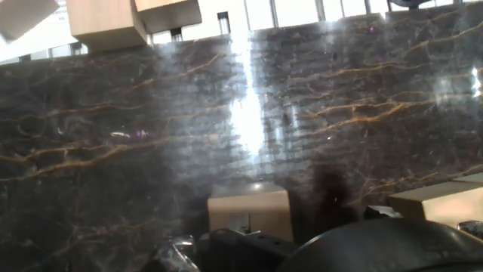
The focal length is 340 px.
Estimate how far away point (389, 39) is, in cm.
32.1
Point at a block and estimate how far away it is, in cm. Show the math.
Pixel: (167, 14)
Edges: (141, 16), (201, 16)
Apparent size = 201 - 141 = 60 px
Real size ~ 5.2 cm
Depth = focal length * real size / apparent size = 340 * 5.2 / 60 = 29.5 cm
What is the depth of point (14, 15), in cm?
28.9
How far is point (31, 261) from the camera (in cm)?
28.8
